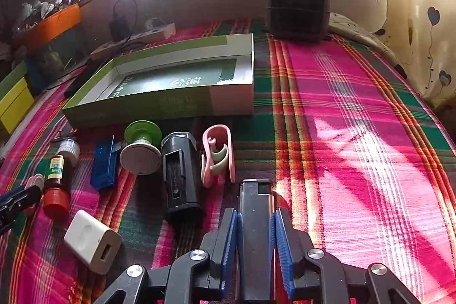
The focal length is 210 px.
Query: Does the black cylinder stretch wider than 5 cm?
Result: no
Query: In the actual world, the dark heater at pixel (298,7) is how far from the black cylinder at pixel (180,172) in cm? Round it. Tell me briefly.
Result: I'd say 35 cm.
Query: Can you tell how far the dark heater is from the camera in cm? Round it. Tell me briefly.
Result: Estimated at 29 cm.
